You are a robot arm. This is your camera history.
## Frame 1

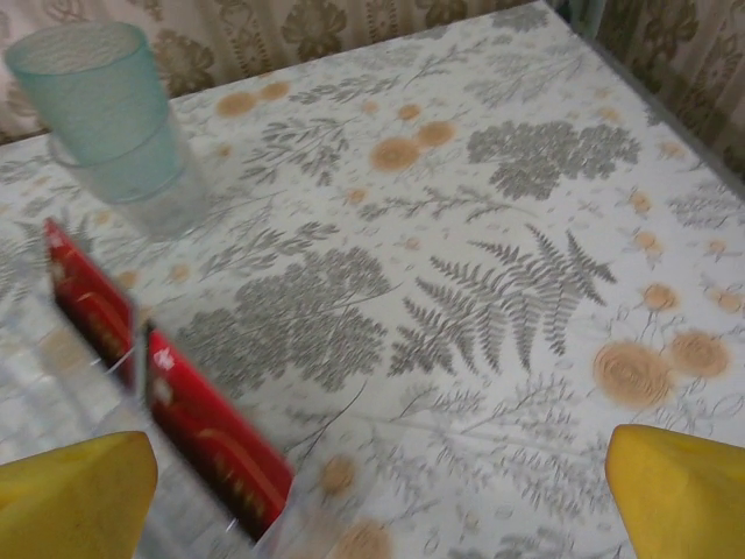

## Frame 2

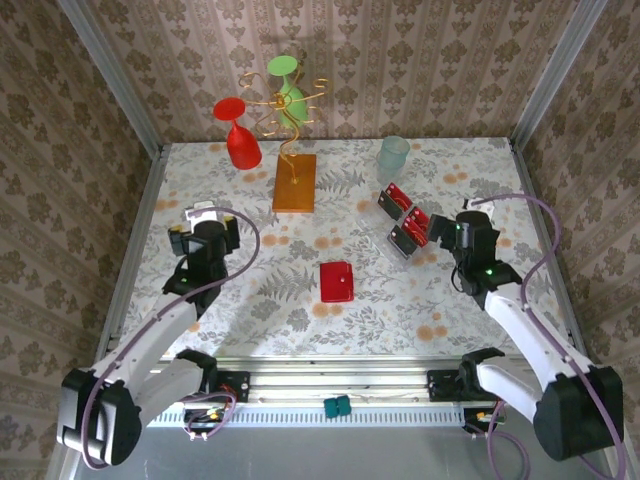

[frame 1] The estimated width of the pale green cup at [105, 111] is 0.071 m.
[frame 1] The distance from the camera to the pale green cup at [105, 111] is 0.267 m.
